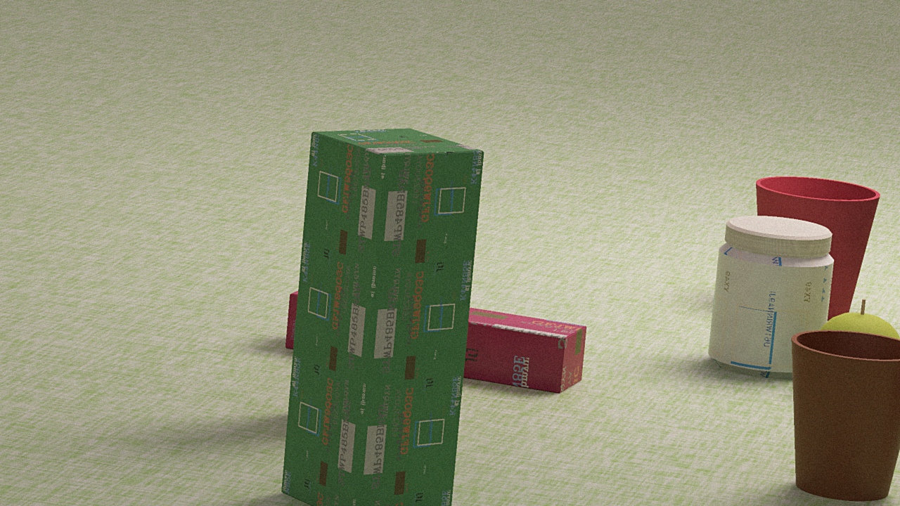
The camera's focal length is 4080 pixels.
Which is further into the scene, the jar at 768,292 or the box at 382,318?
jar
What is the distance between the camera and the spot at pixel 413,242, in m? Leave out the unit.
2.28
is the cup at 846,413 further away than 6 meters from cam
no
